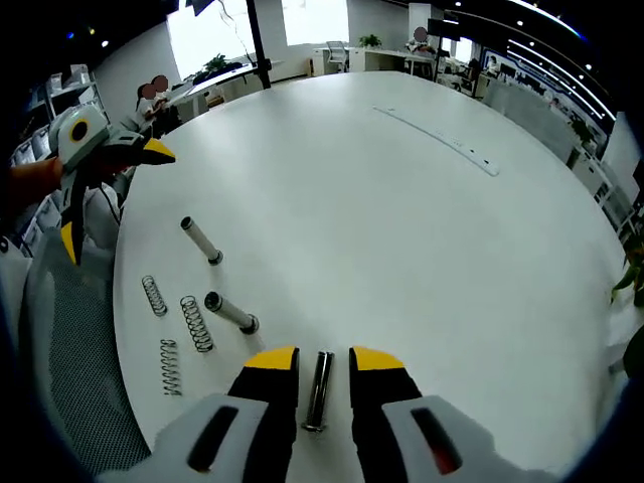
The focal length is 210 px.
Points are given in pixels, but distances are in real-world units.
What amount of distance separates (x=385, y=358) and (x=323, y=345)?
0.064 m

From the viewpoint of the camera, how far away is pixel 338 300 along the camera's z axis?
165 mm

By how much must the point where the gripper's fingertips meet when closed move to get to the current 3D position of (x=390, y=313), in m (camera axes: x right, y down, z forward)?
(0.047, -0.012, 0.030)

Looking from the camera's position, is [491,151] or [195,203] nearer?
[195,203]

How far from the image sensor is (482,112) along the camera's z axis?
0.449m

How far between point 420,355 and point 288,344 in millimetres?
100

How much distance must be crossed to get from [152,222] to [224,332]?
22.3 centimetres

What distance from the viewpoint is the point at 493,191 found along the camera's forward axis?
22.6 centimetres

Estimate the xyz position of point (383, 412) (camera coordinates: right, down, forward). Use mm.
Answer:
(20, 55, 55)

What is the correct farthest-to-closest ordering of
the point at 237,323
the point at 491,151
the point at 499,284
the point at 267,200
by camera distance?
the point at 491,151 > the point at 267,200 > the point at 499,284 > the point at 237,323

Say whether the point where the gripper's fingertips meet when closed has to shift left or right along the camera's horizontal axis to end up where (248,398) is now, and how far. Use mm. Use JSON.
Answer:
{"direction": "left", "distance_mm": 33}

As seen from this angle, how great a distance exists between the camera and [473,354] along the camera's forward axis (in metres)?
0.126

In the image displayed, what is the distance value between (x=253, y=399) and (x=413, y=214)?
0.690ft

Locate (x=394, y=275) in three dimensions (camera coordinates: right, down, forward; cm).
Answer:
(5.9, 2.1, 17.3)

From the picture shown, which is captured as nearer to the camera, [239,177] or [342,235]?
[342,235]

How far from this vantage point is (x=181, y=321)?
159 mm

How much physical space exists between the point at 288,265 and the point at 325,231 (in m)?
0.048

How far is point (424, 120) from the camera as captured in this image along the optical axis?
35.2 centimetres

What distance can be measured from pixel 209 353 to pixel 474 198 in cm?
33.4

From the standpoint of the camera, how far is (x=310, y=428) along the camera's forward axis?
10.5cm

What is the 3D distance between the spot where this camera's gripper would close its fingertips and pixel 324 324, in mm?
30

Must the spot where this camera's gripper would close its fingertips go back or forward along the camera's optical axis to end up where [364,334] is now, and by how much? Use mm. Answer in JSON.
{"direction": "forward", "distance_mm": 23}

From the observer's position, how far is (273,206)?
0.746 ft

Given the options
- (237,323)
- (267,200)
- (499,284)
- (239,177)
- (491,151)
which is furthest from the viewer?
(491,151)

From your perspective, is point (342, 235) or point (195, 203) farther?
point (195, 203)

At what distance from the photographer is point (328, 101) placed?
42.5cm

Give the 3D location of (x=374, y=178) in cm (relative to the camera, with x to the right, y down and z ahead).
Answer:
(5.9, -8.6, 24.3)
